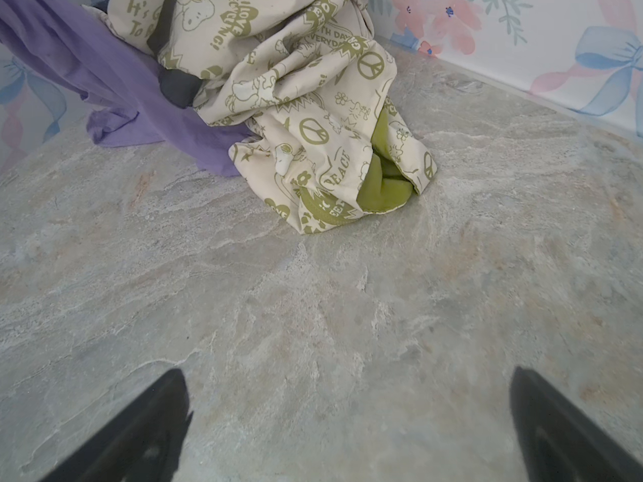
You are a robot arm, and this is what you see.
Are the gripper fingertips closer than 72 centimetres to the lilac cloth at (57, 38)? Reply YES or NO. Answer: YES
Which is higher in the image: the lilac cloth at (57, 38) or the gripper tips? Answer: the lilac cloth at (57, 38)
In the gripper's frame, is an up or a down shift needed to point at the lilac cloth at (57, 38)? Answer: up
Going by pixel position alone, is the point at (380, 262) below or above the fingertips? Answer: above
